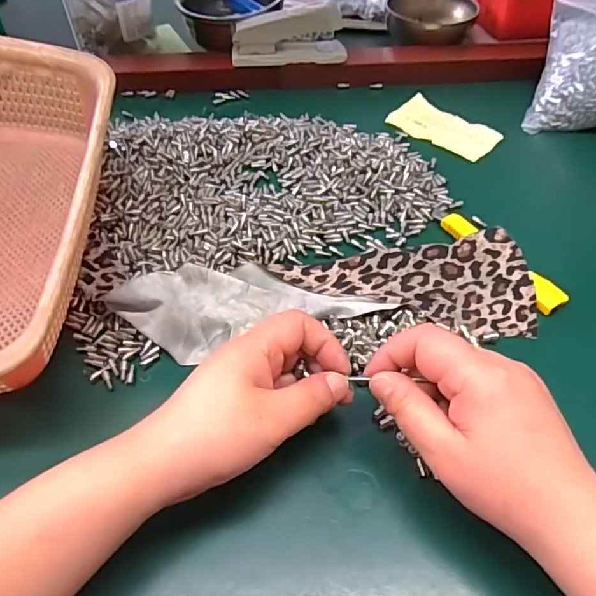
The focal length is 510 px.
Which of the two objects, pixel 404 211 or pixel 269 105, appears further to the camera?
pixel 269 105

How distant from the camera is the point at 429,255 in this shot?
15.50 inches

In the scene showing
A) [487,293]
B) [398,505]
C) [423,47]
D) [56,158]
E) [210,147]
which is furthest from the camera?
[423,47]

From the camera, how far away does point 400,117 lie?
1.767ft

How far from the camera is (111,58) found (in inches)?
23.70

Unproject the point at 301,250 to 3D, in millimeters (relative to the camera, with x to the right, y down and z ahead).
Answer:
(3, -38, 406)

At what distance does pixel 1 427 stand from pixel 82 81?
0.270m

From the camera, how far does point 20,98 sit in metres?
0.424

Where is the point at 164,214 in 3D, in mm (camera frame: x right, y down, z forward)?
(-113, -70, 427)

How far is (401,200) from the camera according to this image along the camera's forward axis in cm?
44.1

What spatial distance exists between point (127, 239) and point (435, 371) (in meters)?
0.272

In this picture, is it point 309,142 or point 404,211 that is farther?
point 309,142

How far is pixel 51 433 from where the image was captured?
31.8 centimetres

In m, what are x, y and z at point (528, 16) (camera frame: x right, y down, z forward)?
(0.259, -0.317, 0.583)

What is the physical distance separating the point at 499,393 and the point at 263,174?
316 millimetres

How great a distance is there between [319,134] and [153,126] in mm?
161

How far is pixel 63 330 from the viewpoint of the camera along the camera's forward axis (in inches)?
13.50

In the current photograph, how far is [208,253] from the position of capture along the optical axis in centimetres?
39.2

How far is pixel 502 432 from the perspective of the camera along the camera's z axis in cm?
22.3

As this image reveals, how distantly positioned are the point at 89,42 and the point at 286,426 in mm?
552

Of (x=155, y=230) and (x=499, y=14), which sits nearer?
(x=155, y=230)

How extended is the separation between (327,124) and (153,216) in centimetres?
20.8

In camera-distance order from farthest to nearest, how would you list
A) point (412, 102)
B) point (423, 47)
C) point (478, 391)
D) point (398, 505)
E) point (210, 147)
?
point (423, 47) → point (412, 102) → point (210, 147) → point (398, 505) → point (478, 391)
